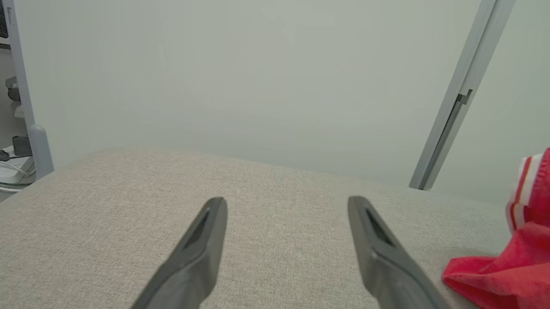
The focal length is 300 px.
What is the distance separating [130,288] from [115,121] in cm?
64.1

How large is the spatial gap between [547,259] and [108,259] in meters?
0.34

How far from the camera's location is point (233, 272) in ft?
0.81

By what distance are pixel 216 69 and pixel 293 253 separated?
52.9cm

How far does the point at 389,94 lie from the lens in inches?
27.00

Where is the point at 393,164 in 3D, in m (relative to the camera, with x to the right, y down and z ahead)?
(0.296, 0.024, 0.747)

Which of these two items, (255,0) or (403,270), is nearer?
(403,270)

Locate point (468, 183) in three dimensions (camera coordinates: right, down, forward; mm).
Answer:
(504, 76, 756)

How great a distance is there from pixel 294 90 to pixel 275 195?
0.39m

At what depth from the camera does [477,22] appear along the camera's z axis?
0.62 meters

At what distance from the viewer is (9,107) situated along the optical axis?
5.055ft

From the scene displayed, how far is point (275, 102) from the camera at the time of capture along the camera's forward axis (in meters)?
0.72

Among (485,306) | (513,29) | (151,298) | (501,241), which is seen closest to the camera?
(151,298)

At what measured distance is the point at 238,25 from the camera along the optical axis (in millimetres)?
664

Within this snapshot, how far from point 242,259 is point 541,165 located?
25.6cm

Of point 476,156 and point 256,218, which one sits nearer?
point 256,218

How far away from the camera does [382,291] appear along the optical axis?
0.07 metres

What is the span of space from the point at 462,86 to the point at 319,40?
0.34m

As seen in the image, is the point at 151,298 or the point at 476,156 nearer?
the point at 151,298

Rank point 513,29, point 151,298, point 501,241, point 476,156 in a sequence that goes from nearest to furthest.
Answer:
point 151,298
point 501,241
point 513,29
point 476,156

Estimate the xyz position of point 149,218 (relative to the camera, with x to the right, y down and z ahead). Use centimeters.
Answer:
(-12.4, 6.4, 30.4)

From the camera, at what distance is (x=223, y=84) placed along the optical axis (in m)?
0.71

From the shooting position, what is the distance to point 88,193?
1.114 feet
